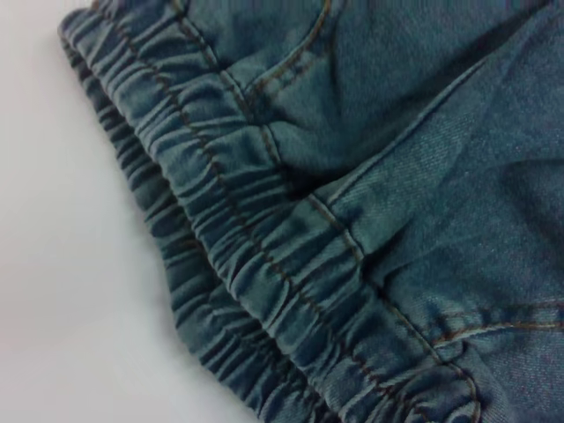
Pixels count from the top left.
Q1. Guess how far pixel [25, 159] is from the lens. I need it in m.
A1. Somewhere near 0.219 m.

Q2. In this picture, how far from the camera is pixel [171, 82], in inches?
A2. Estimated at 8.2 in.

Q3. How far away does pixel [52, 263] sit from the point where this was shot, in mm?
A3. 214 mm.

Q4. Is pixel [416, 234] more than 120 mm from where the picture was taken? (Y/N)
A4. Y.

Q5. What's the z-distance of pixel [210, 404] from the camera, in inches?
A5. Looks like 8.1 in.

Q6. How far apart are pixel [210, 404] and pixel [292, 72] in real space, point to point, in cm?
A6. Around 13.5 cm, point to point.

